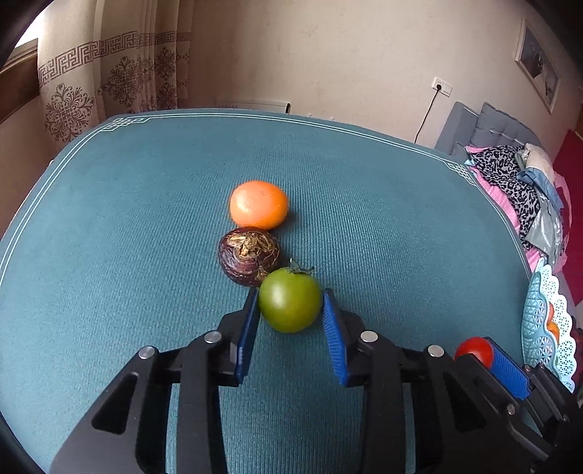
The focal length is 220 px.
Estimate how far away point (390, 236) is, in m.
0.193
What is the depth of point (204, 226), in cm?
16.0
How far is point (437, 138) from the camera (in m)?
1.274
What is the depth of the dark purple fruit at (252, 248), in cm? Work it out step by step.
Actual size ≈ 3.8 cm
Edges: (227, 277), (267, 231)
Size in the image = √((267 - 227)² + (277 - 231)²) = 61 px
Depth = focal length × actual size / size in the image = 220 × 3.8 / 61 = 13.7 cm
